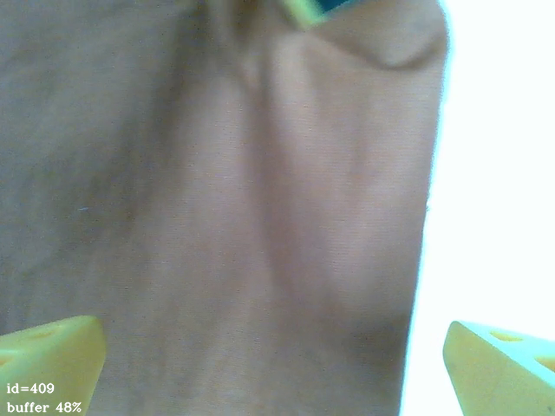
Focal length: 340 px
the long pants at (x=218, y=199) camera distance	0.134 metres.
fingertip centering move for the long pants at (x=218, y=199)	Left 0.022 metres, up 0.017 metres.
